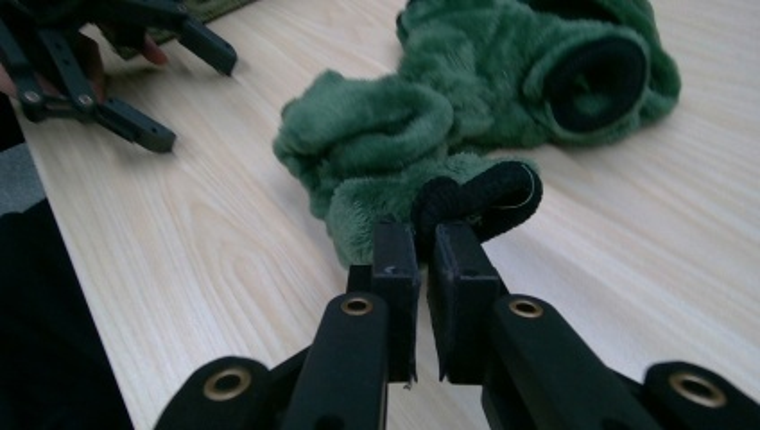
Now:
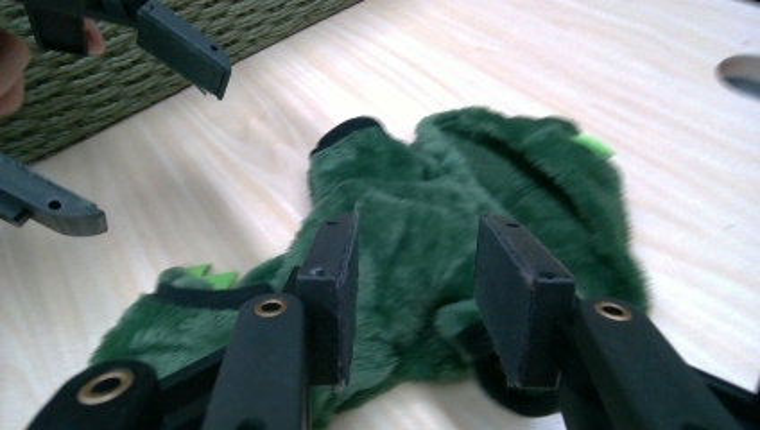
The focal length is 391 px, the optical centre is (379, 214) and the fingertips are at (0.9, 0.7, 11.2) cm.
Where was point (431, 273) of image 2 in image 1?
[524, 43]
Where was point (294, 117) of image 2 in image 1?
[366, 7]
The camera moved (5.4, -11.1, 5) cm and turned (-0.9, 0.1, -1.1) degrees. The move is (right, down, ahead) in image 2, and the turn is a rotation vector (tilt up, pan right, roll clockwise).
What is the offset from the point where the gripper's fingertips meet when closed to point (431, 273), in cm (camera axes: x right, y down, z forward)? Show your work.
In image 1: (524, 43)
Lens distortion: small
With the camera's turn undone = (524, 43) rotated by (0.9, -0.1, 1.1) degrees = (528, 39)
Disparity in y = 39 - 273 = -234 px
Pixels from centre = 39 - 214 = -175 px
Depth = (focal length * move down - pixels from centre * move ahead) / disparity = (391 * (-11.1) - (-175) * 5) / (-234) = (-4340.1 - (-875)) / (-234) = -3465.1 / (-234) = 14.8 cm
Right of the camera = (x - centre x) * depth / focal length = (431 - 379) * 14.8 / 391 = 2.0 cm
Down from the camera = (y - centre y) * depth / focal length = (273 - 214) * 14.8 / 391 = 2.2 cm
From the fingertips = (right, down, depth) - fingertips = (2.0, 2.2, 14.8) - (0.9, 0.7, 11.2) = (1.1, 1.5, 3.6) cm
Between the fingers? no
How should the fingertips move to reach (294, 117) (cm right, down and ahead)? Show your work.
In image 1: (366, 7)
Lens distortion: small
With the camera's turn undone = (366, 7) rotated by (0.9, -0.1, 1.1) degrees = (369, -1)
Disparity in y = -1 - 117 = -118 px
Pixels from centre = -1 - 214 = -215 px
Depth = (focal length * move down - pixels from centre * move ahead) / disparity = (391 * (-11.1) - (-215) * 5) / (-118) = (-4340.1 - (-1075)) / (-118) = -3265.1 / (-118) = 27.7 cm
Right of the camera = (x - centre x) * depth / focal length = (294 - 379) * 27.7 / 391 = -6.0 cm
Down from the camera = (y - centre y) * depth / focal length = (117 - 214) * 27.7 / 391 = -6.9 cm
From the fingertips = (right, down, depth) - fingertips = (-6.0, -6.9, 27.7) - (0.9, 0.7, 11.2) = (-6.9, -7.6, 16.5) cm
Between the fingers? no
